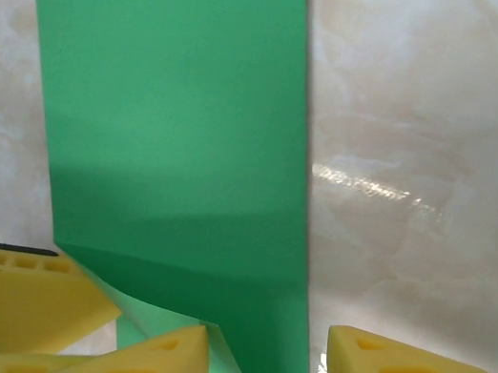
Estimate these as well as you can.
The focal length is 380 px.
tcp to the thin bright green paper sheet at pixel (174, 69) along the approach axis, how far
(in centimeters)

approximately 9.4 cm

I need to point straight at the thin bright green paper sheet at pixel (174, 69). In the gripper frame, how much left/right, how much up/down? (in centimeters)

left by 3.8 cm and up by 5.4 cm

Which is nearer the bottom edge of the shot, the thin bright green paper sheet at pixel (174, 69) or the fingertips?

the fingertips

